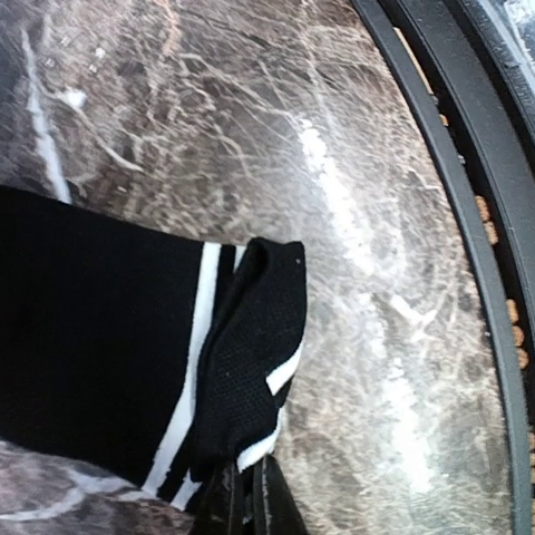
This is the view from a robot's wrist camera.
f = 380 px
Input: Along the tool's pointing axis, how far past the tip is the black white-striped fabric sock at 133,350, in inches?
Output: 0.9 in
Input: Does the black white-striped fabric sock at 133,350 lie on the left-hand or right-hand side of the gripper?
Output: left
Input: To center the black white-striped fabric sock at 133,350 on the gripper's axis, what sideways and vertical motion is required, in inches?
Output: left 1.2 in, up 0.9 in
